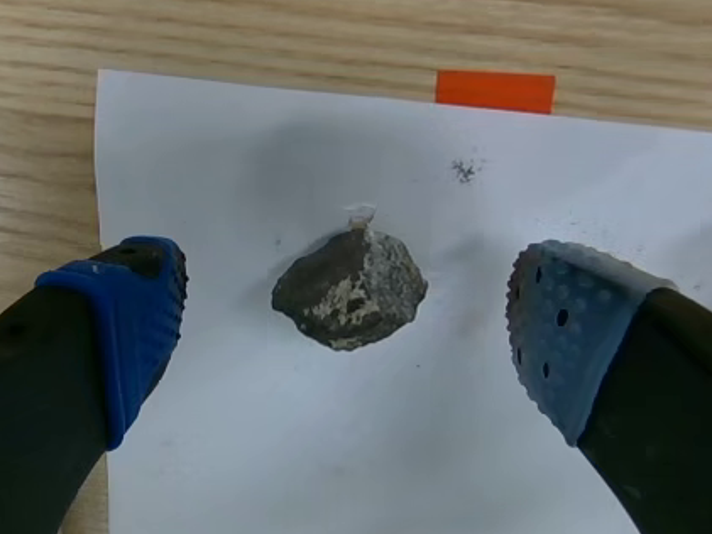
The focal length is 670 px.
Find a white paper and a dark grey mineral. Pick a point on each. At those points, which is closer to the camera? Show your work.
White paper: pixel (377, 497), depth ~ 15.7 cm
Dark grey mineral: pixel (347, 294), depth ~ 12.2 cm
Compare the depths: 12.2 < 15.7
Closer to the camera: dark grey mineral
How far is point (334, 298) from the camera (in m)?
0.123
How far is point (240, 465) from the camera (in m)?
0.156
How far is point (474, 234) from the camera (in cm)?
12.7
